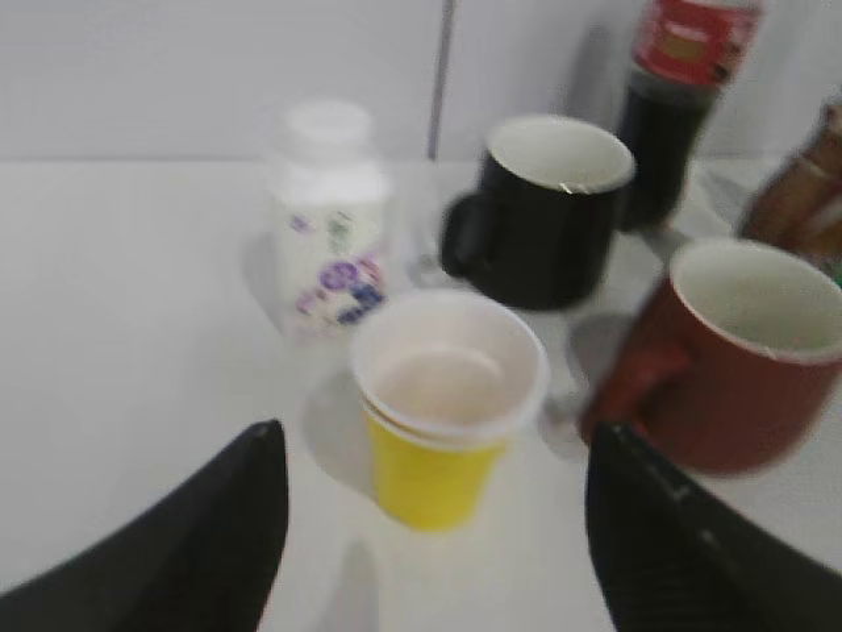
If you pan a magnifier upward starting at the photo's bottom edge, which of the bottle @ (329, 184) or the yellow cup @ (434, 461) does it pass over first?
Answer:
The yellow cup.
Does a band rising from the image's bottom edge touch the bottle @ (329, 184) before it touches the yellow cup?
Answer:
No.
